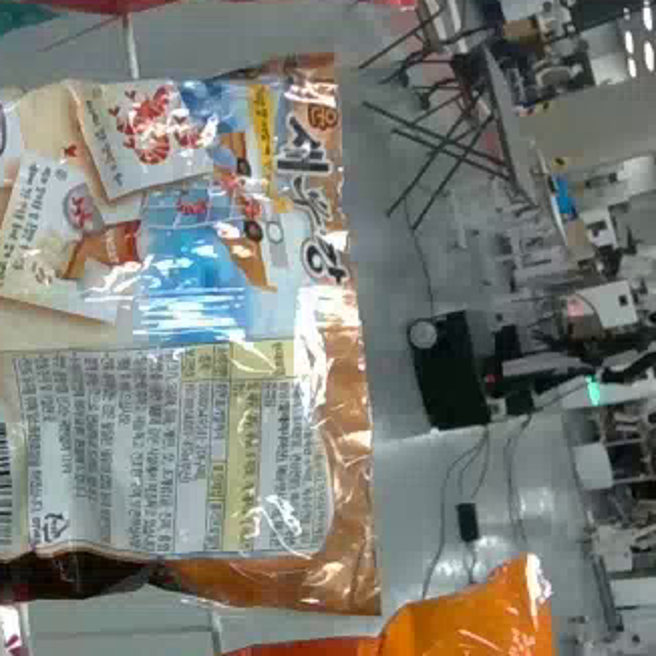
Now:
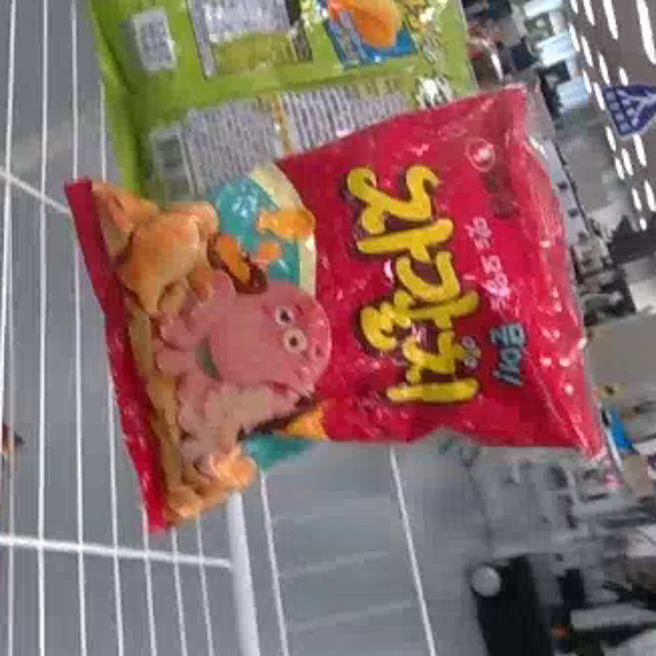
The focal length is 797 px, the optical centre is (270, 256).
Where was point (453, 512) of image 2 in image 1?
[395, 274]
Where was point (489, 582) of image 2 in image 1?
[427, 336]
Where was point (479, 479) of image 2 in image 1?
[425, 245]
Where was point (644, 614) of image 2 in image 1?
[569, 360]
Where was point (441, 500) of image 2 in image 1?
[384, 263]
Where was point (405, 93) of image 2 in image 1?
out of view
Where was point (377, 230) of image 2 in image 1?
out of view
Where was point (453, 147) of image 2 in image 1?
out of view
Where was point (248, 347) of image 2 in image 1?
out of view
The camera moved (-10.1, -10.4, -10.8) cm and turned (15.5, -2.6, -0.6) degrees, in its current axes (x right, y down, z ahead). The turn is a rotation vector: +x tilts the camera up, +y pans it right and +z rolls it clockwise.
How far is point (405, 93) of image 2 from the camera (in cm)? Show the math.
Same point in image 1: out of view, so can't triangulate
Depth by eye ≈ 46.9 cm
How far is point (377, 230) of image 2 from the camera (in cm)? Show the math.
Same point in image 1: out of view, so can't triangulate
Depth by eye ≈ 36.2 cm
